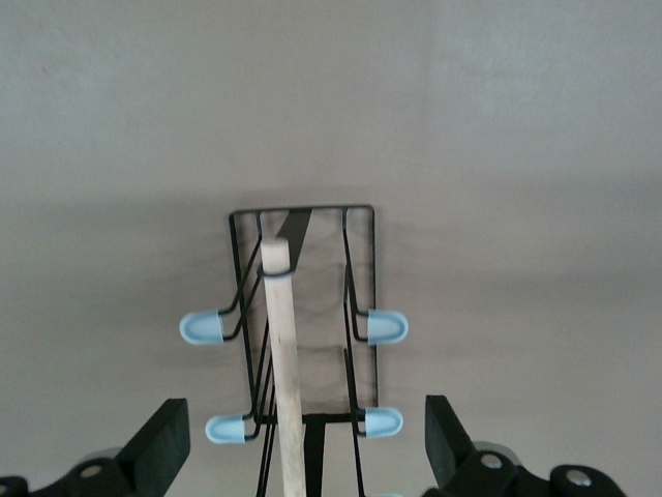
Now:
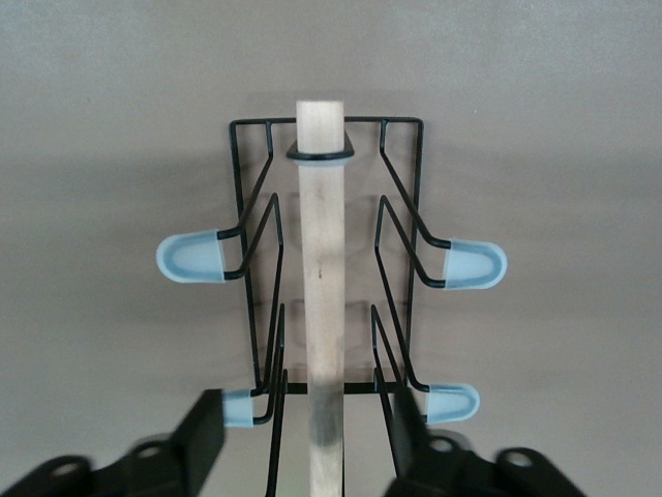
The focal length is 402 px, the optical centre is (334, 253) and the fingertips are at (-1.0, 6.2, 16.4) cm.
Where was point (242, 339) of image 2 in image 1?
[242, 378]
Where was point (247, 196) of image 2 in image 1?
[243, 266]
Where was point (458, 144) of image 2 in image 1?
[403, 223]
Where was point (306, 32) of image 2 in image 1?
[284, 147]
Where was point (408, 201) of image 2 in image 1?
[352, 278]
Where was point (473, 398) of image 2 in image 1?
[398, 418]
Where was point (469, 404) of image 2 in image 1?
[395, 423]
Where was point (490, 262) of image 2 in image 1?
[397, 325]
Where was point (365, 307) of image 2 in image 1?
[340, 350]
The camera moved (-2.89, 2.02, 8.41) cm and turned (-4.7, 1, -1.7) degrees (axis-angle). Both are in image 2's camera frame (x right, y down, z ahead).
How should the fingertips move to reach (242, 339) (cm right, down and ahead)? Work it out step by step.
Same point in image 1: (242, 378)
Lens distortion: small
Corrected for the turn = (242, 378) rotated by (4.7, -1, 1.7) degrees = (234, 340)
Shift in x = 234 - 242 = -8 px, too small to triangulate
Depth: about 34.2 cm
Right of the camera = (x - centre x) * depth / focal length = (242 - 334) * 34.2 / 402 = -7.8 cm
Down from the camera = (y - centre y) * depth / focal length = (339 - 253) * 34.2 / 402 = 7.3 cm
From the fingertips = (right, down, depth) - fingertips = (-7.8, 7.3, 34.2) - (-1.0, 6.2, 16.4) = (-6.8, 1.1, 17.8) cm
Is that point where the fingertips would close? no
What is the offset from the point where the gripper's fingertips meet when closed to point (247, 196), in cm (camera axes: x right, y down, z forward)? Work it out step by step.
Same point in image 1: (243, 266)
Lens distortion: small
Corrected for the turn = (243, 266) rotated by (4.7, -1, 1.7) degrees = (236, 230)
Shift in y = 230 - 196 = 34 px
Pixels from centre = 230 - 253 = -23 px
Depth = (focal length * move down - pixels from centre * move ahead) / shift = (402 * 2.02 - (-23) * 8.41) / 34 = (812.04 - (-193.43)) / 34 = 1005.47 / 34 = 29.6 cm
Right of the camera = (x - centre x) * depth / focal length = (247 - 334) * 29.6 / 402 = -6.4 cm
Down from the camera = (y - centre y) * depth / focal length = (196 - 253) * 29.6 / 402 = -4.2 cm
From the fingertips = (right, down, depth) - fingertips = (-6.4, -4.2, 29.6) - (-1.0, 6.2, 16.4) = (-5.4, -10.4, 13.2) cm
Is that point where the fingertips would close? no
